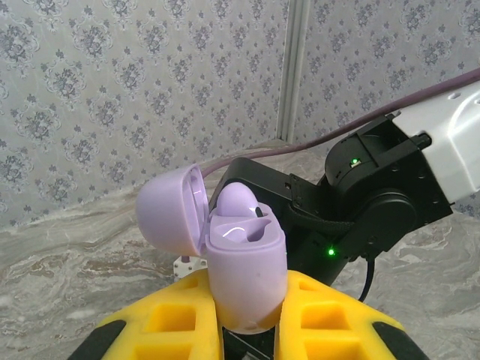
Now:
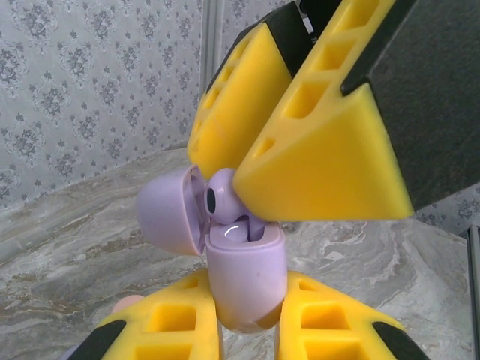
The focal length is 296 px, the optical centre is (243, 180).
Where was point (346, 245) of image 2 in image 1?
[424, 250]
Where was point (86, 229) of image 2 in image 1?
hidden
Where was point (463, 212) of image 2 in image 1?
out of view
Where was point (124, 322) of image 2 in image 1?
on the gripper
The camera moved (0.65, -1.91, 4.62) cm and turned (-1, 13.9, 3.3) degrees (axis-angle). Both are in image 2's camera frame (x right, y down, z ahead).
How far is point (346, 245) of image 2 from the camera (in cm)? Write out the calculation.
Same point in image 1: (424, 250)
Lens distortion: small
With the camera's turn undone = (424, 250) rotated by (1, -13.9, -3.3) degrees = (339, 230)
Disparity in y = 230 − 245 = -15 px
Pixels from centre = 230 − 180 = 50 px
Depth = (focal length × move down − pixels from centre × move ahead) ÷ disparity = (296 × (-1.91) − 50 × 4.62) ÷ (-15) = (-565.36 − 231) ÷ (-15) = -796.36 ÷ (-15) = 53.1 cm
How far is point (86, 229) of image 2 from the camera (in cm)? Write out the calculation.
Same point in image 1: hidden, so can't triangulate
Depth by eye ≈ 48.7 cm
